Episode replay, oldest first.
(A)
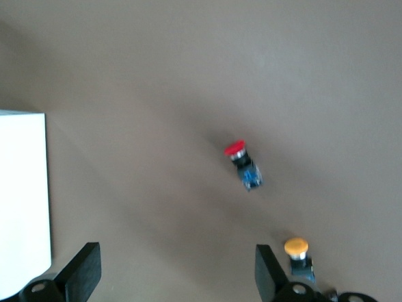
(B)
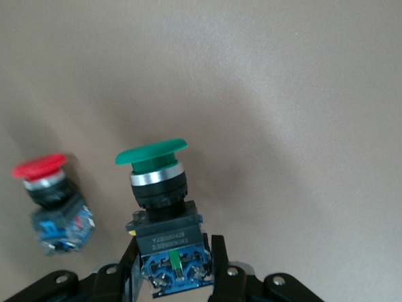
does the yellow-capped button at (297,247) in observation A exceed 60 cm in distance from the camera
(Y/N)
N.
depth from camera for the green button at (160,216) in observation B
Approximately 14.1 cm.
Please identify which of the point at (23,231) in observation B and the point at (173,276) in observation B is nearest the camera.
The point at (173,276) in observation B.
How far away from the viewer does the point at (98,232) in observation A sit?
Approximately 55.9 cm.
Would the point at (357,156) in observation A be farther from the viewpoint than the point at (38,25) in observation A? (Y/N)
N.
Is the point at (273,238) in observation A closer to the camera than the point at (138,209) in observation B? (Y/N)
N.
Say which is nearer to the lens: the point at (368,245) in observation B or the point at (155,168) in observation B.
The point at (155,168) in observation B.
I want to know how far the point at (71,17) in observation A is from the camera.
Approximately 48.1 cm.
